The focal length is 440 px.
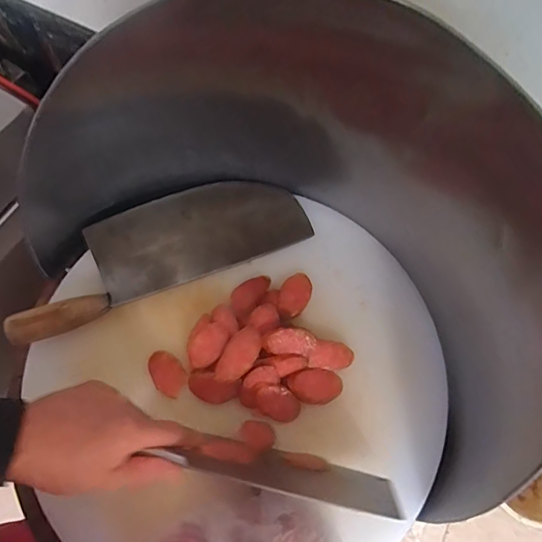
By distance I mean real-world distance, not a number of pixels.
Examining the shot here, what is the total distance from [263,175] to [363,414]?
28.4 cm

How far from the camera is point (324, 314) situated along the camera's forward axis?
1.606 ft

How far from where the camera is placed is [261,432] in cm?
41.9

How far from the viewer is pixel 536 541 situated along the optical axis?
1180mm

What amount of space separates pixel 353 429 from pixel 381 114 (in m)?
0.314

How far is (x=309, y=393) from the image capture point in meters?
0.440

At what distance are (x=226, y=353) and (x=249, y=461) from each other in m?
0.101

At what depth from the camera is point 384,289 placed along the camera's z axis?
1.649 ft

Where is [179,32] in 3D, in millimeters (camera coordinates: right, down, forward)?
(-66, -172, 321)

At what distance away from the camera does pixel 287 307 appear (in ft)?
1.548

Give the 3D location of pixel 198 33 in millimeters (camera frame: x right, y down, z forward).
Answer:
(-53, -174, 324)

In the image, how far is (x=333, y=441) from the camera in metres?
0.443

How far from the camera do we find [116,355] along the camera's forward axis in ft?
1.504

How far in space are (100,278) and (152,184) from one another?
0.122 m

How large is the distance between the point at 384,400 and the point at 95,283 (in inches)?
12.96

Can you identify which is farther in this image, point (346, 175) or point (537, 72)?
point (346, 175)

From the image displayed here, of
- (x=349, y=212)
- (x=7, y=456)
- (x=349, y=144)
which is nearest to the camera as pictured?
(x=7, y=456)

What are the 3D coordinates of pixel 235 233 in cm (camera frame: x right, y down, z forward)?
(-4.0, -4.3, 50.2)

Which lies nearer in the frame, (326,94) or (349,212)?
(326,94)

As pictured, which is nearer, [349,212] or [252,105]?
[252,105]

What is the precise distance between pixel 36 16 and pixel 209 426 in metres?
0.548

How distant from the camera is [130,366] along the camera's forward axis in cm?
45.8

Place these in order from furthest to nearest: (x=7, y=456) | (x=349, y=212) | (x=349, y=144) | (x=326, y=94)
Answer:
(x=349, y=212) → (x=349, y=144) → (x=326, y=94) → (x=7, y=456)
